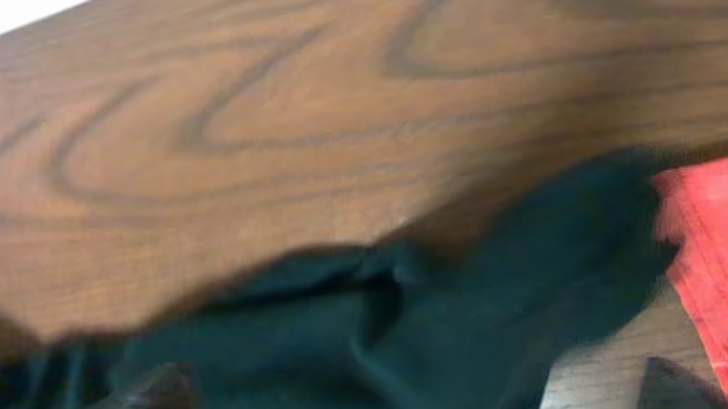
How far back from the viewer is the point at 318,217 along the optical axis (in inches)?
11.92

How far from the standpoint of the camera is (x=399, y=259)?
0.285 meters

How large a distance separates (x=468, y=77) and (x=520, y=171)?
0.177 ft

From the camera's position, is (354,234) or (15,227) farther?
(15,227)

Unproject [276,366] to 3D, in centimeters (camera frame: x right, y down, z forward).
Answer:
(-4.8, 9.1, 31.0)

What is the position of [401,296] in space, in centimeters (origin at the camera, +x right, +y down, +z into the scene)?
(2.0, 4.8, 28.4)

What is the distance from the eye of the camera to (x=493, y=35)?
0.265m

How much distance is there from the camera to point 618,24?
244mm

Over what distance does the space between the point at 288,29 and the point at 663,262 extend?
0.750ft

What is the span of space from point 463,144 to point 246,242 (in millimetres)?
137

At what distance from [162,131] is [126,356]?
141 millimetres

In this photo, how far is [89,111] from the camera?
0.358 meters

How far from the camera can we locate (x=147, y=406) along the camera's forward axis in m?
0.085

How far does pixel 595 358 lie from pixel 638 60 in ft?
0.466

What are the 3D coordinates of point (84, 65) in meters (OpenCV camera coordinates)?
(-0.176, -0.088, 0.359)

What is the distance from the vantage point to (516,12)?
261mm

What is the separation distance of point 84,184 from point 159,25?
0.369 ft

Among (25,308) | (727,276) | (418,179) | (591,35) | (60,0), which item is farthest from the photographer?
(25,308)

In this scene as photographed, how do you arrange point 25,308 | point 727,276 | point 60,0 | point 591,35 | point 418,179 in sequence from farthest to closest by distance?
1. point 25,308
2. point 60,0
3. point 418,179
4. point 591,35
5. point 727,276

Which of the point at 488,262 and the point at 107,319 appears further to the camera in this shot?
the point at 107,319

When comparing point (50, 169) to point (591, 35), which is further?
point (50, 169)

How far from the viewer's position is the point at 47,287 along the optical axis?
37.5 cm

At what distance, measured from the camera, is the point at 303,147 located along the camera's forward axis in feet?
1.000
